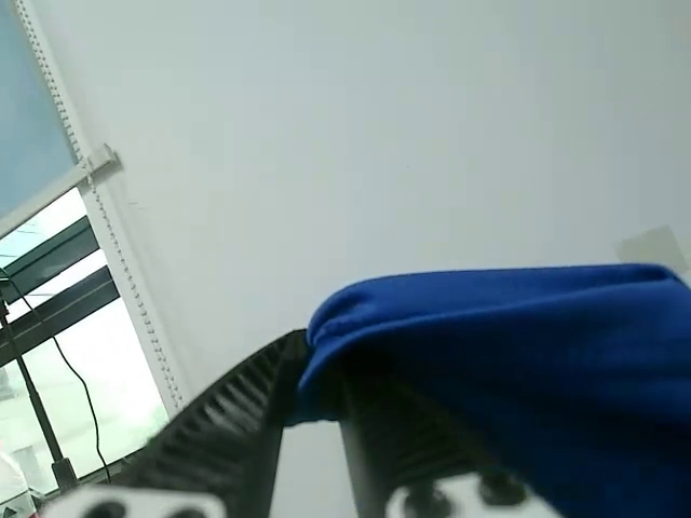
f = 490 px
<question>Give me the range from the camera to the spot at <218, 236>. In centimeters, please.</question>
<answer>About 66.2 cm.</answer>
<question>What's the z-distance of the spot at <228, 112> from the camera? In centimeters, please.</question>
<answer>About 67.7 cm.</answer>
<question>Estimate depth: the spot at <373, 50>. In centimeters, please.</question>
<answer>About 63.9 cm.</answer>
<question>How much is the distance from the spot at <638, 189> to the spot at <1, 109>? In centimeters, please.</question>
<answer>About 120.9 cm.</answer>
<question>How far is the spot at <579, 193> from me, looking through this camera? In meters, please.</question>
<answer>About 0.571 m.</answer>
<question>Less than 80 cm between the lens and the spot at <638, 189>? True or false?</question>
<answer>True.</answer>
